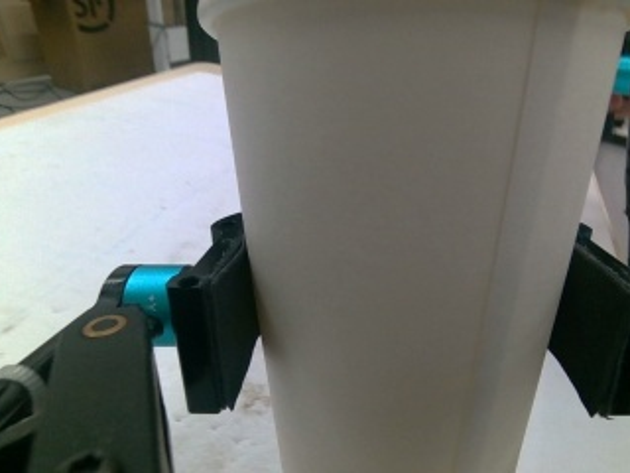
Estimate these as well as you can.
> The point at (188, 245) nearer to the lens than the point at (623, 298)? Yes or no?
No
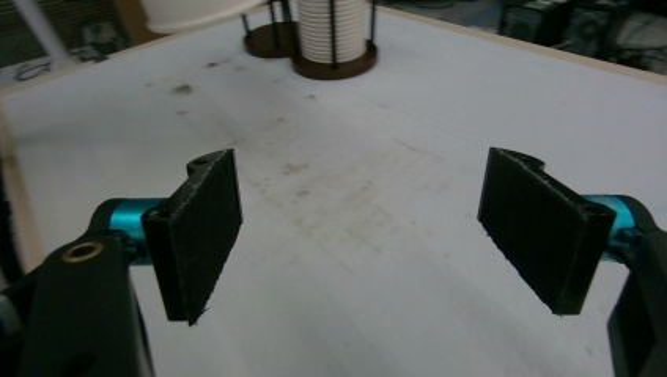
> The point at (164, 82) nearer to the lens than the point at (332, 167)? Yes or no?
No
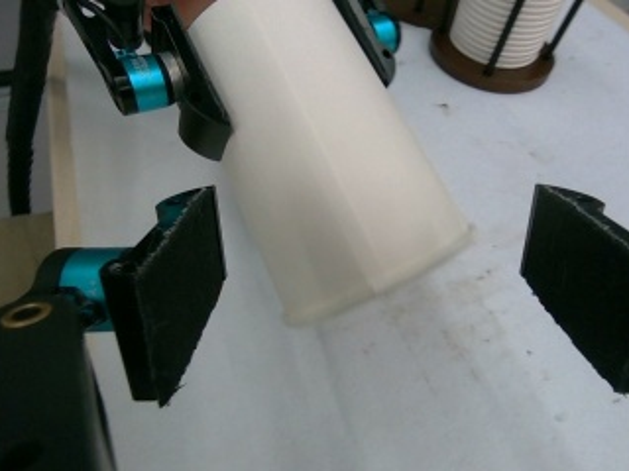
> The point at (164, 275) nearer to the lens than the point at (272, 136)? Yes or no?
Yes
